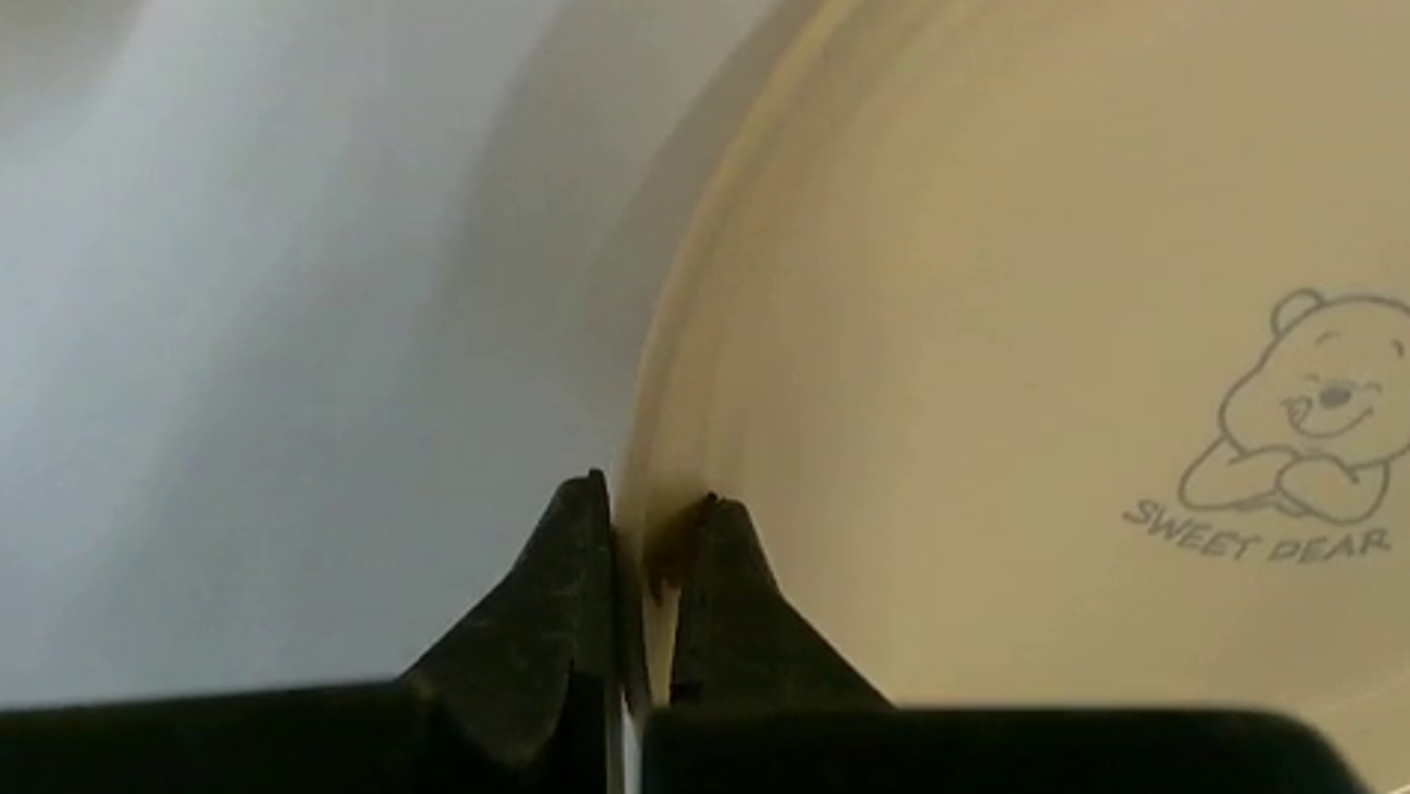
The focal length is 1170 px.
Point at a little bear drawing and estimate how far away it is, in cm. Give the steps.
Pixel: (1334, 402)
Endpoints: (1276, 507), (1384, 299)
Apparent size = √((1384 - 1276)² + (507 - 299)²) = 234 px
Physical size ≈ 3.4 cm
Distance = focal length × physical size / apparent size = 1170 × 3.4 / 234 = 17.0 cm
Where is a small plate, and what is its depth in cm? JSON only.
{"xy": [1167, 319], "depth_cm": 15.1}
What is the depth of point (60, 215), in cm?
14.1
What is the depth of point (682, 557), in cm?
12.6
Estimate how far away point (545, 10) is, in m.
0.131
